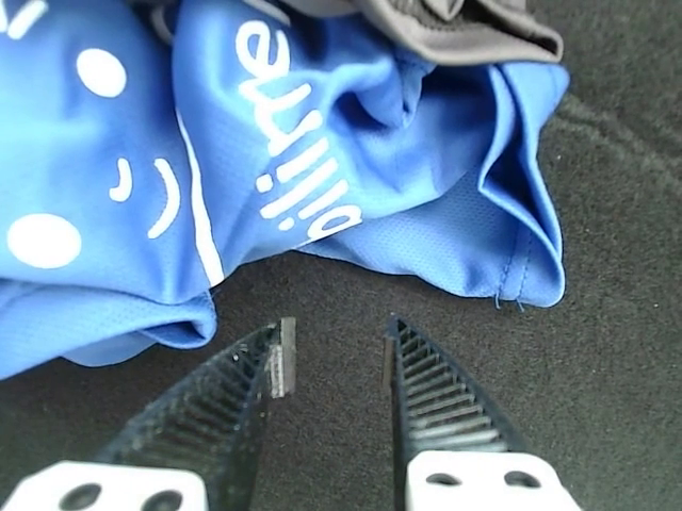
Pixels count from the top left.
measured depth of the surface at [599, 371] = 184 mm
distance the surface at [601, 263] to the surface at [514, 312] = 33 mm
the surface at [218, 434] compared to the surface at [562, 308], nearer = the surface at [218, 434]
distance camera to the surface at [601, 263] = 166 mm
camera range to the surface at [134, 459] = 79 mm
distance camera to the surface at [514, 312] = 175 mm
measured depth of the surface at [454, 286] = 167 mm
